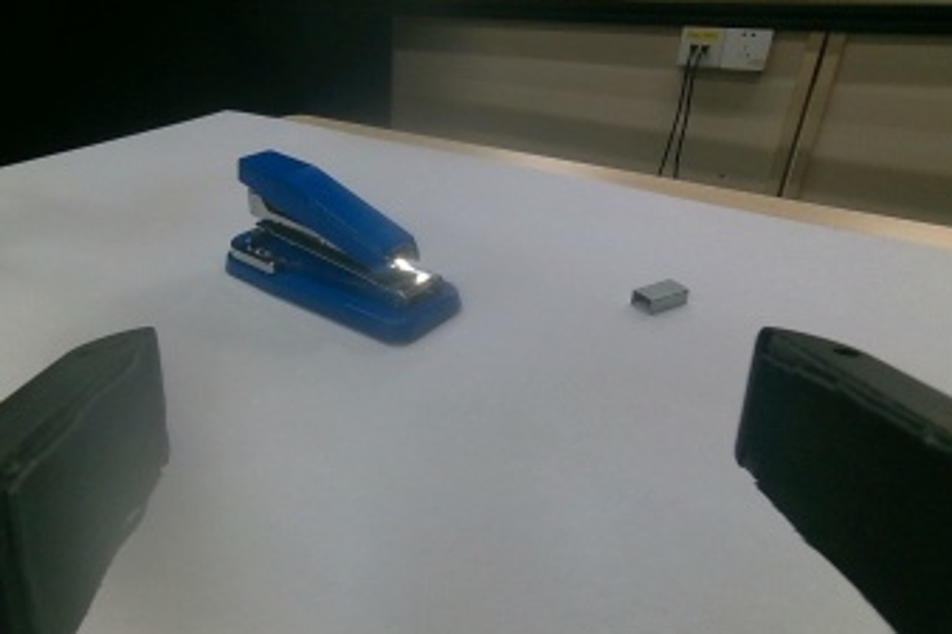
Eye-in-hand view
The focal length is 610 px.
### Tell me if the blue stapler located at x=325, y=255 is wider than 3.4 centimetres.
Yes.

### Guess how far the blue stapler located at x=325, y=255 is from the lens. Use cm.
30.1 centimetres.

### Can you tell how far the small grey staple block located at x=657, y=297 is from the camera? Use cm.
28.4 centimetres.

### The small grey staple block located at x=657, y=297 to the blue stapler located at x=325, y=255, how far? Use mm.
159 millimetres.

